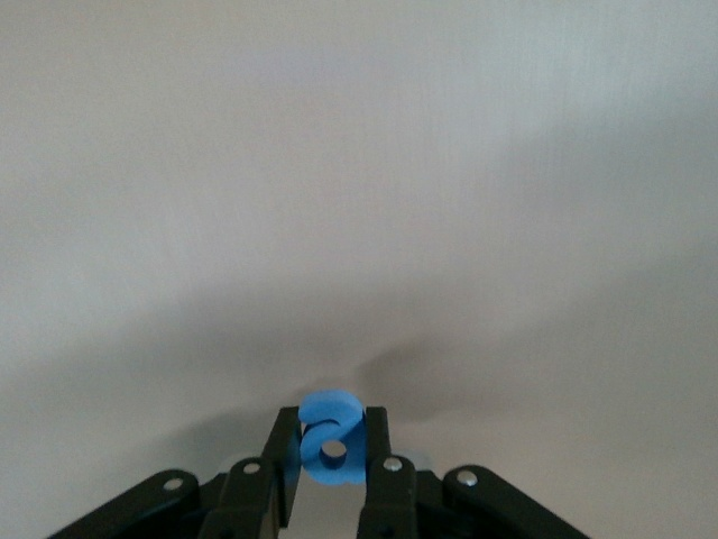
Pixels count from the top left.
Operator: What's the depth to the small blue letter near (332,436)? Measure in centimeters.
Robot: 14.4 cm
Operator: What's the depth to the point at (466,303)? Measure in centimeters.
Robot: 18.4 cm
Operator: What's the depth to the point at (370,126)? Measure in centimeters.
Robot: 17.8 cm
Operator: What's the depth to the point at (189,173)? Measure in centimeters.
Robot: 18.8 cm
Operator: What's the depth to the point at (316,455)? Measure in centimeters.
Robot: 14.6 cm
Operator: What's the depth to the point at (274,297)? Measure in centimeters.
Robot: 19.2 cm
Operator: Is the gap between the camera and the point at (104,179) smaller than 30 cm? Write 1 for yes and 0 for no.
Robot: 1
